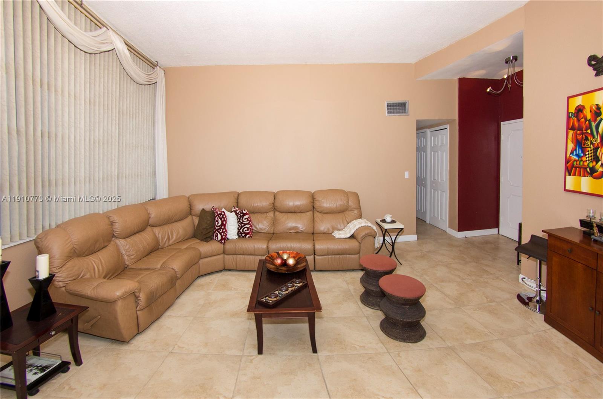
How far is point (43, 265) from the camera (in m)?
1.649
